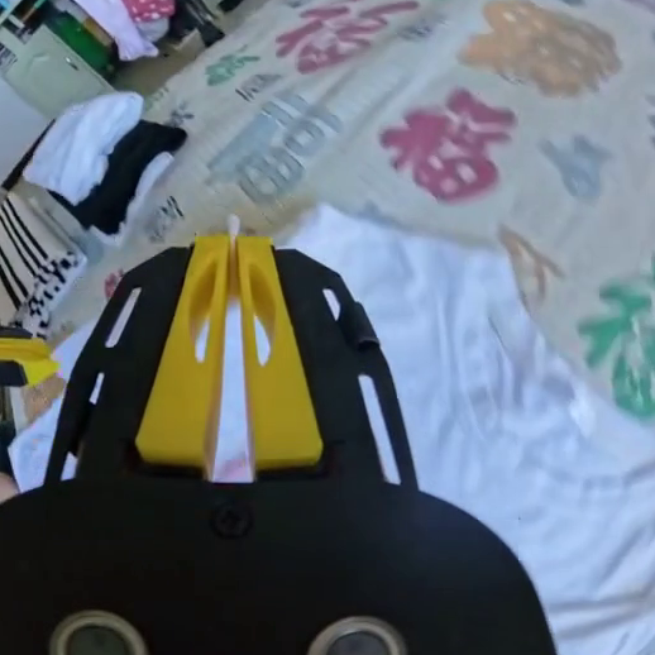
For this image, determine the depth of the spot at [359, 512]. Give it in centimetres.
It's roughly 5.6 cm from the lens.
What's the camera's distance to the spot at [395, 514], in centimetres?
Its depth is about 5.7 cm.
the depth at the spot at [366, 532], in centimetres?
About 5.4 cm from the camera.
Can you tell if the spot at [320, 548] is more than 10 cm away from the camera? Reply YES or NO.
NO.
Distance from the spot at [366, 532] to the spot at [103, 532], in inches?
roughly 1.6 in
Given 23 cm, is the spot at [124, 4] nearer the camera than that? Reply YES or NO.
NO.
